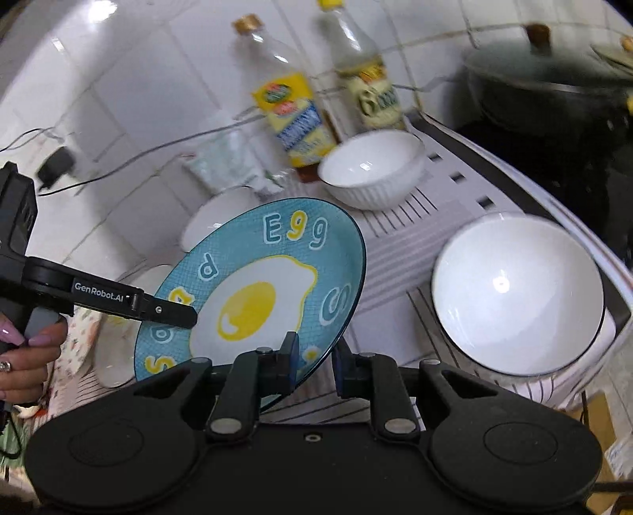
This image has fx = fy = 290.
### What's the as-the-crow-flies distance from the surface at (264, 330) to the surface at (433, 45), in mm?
491

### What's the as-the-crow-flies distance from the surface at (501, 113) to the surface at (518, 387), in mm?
312

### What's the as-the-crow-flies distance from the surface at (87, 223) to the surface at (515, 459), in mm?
647

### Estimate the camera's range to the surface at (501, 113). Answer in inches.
10.4

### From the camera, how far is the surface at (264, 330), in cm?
18.3

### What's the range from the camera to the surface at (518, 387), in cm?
15.2

